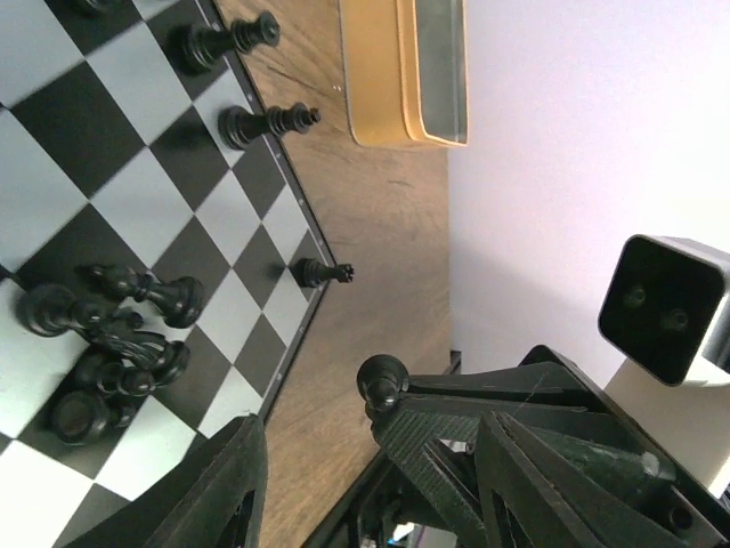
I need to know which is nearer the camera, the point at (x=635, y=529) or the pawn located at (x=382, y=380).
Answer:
The point at (x=635, y=529)
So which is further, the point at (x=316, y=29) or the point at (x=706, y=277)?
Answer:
The point at (x=316, y=29)
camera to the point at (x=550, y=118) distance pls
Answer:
62.7 centimetres
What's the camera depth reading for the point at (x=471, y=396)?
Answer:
14.7 centimetres
